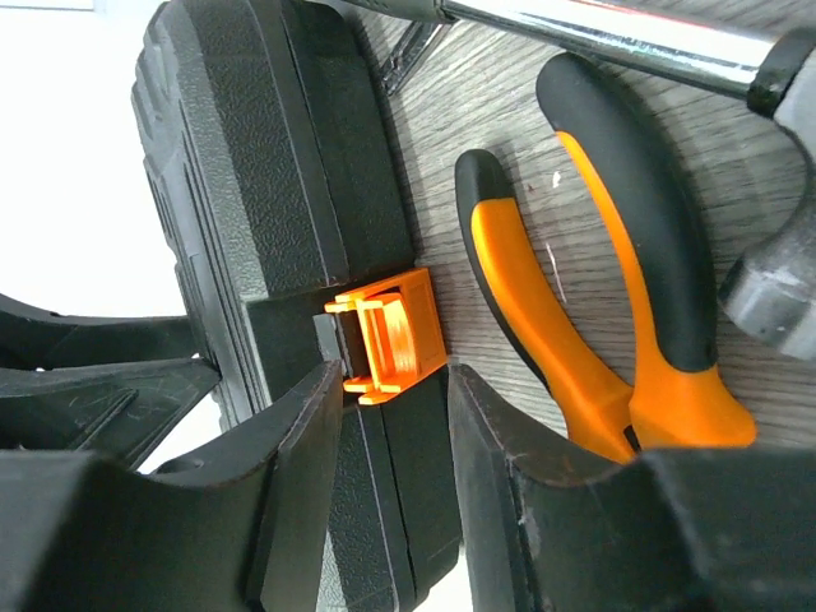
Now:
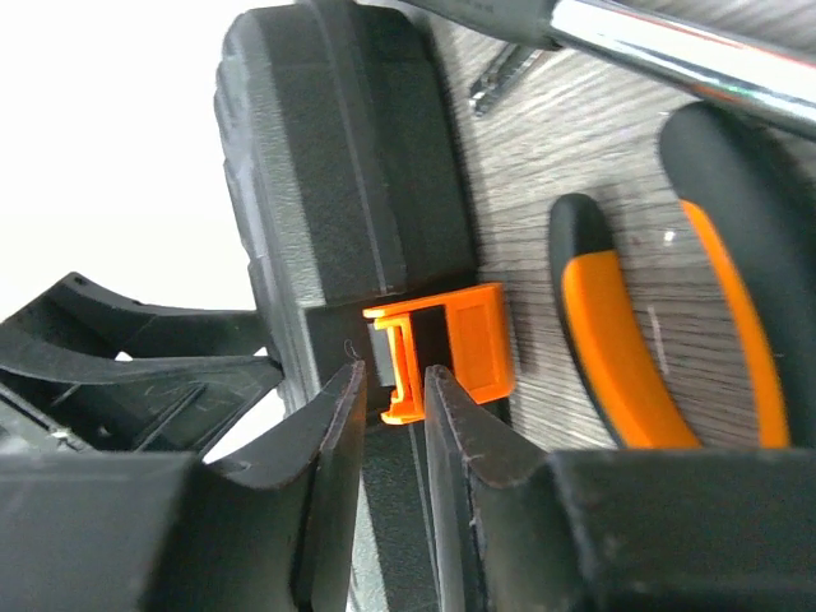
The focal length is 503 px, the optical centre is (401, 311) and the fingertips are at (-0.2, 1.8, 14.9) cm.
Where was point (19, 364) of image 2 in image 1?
out of view
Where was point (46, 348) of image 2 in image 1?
out of view
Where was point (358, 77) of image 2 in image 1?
[294, 70]
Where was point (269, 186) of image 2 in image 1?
[206, 179]
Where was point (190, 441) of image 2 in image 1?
[122, 452]
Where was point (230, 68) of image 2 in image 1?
[154, 58]
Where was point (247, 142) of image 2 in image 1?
[178, 134]
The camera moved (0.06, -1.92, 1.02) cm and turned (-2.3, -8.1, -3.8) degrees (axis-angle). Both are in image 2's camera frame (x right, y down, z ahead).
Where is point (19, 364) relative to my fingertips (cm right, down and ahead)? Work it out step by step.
Match in image 1: out of view, so can't triangulate
Estimated depth ≈ 20.0 cm
Right of the camera ≈ -15.4 cm
Down from the camera ≈ 2.1 cm
From the fingertips = (right, down, depth) - fingertips = (-15.4, 2.1, 20.0) - (-0.2, 1.8, 14.9) = (-15.2, 0.3, 5.1) cm
Would the fingertips close on that exact spot? no
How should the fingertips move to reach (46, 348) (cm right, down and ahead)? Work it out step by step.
Match in image 1: out of view, so can't triangulate
Estimated depth ≈ 21.3 cm
Right of the camera ≈ -15.2 cm
Down from the camera ≈ 1.6 cm
From the fingertips = (right, down, depth) - fingertips = (-15.2, 1.6, 21.3) - (-0.2, 1.8, 14.9) = (-15.0, -0.2, 6.4) cm
Would the fingertips close on that exact spot? no
